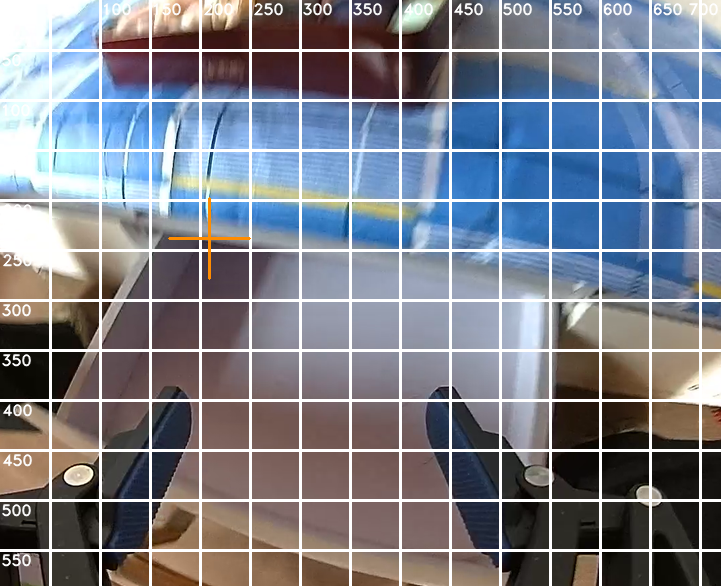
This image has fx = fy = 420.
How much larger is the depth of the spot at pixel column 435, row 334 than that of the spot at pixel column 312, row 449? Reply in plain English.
Depth difference is 6.2 centimeters.

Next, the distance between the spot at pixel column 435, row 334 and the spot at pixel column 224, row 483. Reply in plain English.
Around 27.0 centimeters, point to point.

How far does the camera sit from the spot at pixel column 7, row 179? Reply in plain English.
That's 29.9 centimeters.

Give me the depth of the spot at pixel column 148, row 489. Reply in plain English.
I'd say 7.3 centimeters.

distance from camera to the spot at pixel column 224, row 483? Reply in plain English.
The camera is 36.4 centimeters from the spot at pixel column 224, row 483.

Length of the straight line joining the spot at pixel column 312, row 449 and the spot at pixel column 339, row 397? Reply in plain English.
It comes to 6.0 centimeters.

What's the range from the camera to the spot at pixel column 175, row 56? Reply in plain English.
Around 24.2 centimeters.

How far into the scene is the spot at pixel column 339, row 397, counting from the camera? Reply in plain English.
41.3 centimeters.

